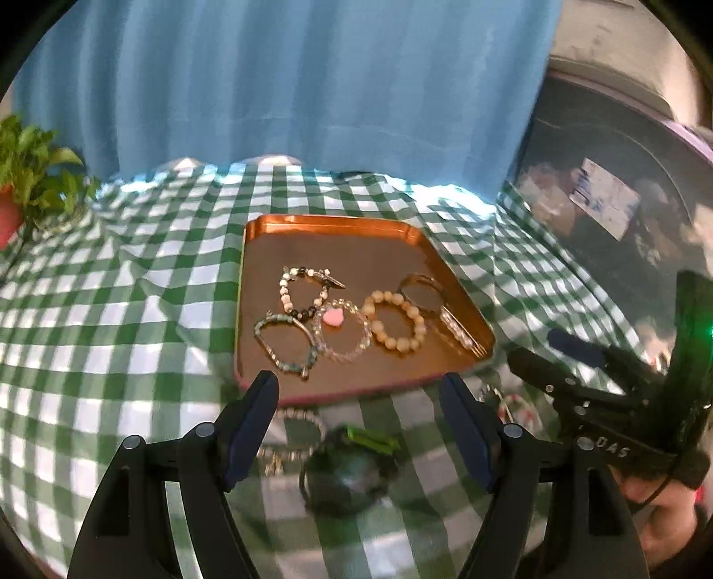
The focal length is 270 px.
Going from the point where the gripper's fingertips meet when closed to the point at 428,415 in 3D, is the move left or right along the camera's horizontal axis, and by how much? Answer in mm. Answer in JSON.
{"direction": "right", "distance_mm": 59}

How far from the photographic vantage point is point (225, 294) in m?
0.249

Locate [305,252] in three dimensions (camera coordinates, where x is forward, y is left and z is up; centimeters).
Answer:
(33.0, 6.4, 6.0)

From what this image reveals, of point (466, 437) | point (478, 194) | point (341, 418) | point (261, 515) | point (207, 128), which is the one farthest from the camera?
point (478, 194)

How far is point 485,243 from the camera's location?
1.396 feet

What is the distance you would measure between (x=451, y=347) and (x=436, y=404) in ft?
0.236

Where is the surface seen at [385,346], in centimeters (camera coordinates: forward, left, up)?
(24.8, -2.6, -4.1)

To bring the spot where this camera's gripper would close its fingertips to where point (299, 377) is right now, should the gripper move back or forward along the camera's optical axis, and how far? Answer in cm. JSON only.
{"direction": "forward", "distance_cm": 8.3}

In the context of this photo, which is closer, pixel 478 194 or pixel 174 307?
pixel 174 307

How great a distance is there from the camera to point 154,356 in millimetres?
186

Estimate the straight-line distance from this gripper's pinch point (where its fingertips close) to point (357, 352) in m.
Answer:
0.110

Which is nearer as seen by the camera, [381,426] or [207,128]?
[381,426]

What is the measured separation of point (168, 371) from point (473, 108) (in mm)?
636

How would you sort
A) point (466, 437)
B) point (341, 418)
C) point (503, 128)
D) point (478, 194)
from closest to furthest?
point (466, 437) < point (341, 418) < point (503, 128) < point (478, 194)

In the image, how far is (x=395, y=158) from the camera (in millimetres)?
484

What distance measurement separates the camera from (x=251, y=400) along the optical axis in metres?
0.087

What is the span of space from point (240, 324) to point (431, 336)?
188 millimetres

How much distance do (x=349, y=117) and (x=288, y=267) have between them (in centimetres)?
31.0

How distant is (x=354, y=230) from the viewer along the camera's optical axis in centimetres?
38.3

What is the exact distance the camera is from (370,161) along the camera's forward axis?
1.590 feet

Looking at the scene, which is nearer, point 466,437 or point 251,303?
point 466,437

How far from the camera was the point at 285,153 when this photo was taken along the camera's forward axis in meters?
0.498

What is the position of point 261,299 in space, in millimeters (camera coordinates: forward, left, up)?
(262, 95, 2)

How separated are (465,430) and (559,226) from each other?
24.55 inches

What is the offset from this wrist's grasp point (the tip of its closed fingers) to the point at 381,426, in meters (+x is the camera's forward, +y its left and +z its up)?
(0.065, -0.018, -0.062)

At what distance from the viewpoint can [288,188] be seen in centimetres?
44.8

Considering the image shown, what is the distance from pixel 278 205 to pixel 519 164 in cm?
62.6
